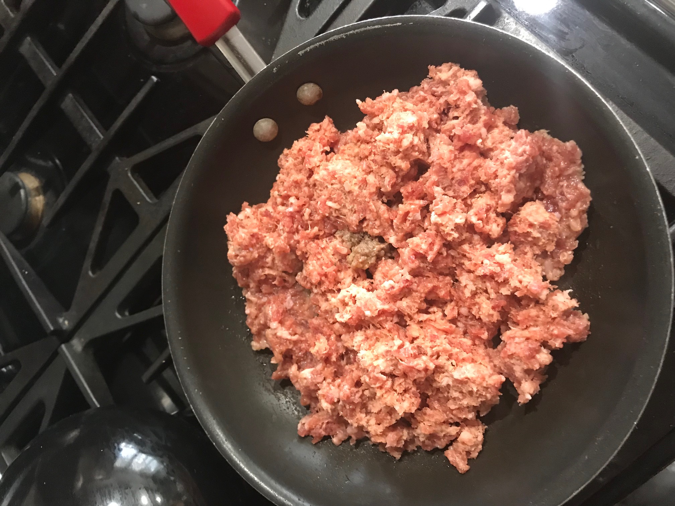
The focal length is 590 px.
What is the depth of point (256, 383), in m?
0.385
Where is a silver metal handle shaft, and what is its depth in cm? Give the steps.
Location: (240, 54)
Edge pixels: (225, 33), (255, 74)
Apparent size = sqrt((255 - 225)**2 + (74 - 33)**2) = 51 px
Actual size ~ 3.2 cm
Depth = focal length * actual size / apparent size = 590 * 3.2 / 51 = 37.0 cm
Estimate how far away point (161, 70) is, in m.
0.438
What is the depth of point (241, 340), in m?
0.392
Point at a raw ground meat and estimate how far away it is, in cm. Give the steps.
Location: (414, 266)
Edge pixels: (316, 441), (491, 107)
Apparent size = sqrt((491 - 316)**2 + (441 - 107)**2) = 377 px
Actual size ~ 21.4 cm
Depth = focal length * actual size / apparent size = 590 * 21.4 / 377 = 33.5 cm
